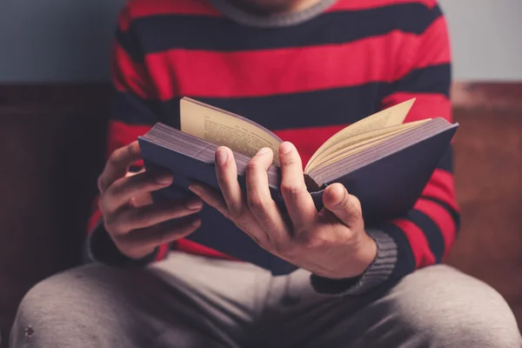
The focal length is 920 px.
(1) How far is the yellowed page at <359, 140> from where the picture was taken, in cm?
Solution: Roughly 84.4 cm from the viewpoint.
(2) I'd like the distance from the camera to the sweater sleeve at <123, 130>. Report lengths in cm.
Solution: That's 113.1 cm.
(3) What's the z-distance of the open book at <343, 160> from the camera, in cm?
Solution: About 83.4 cm from the camera.
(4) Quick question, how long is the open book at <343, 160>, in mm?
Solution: around 274 mm
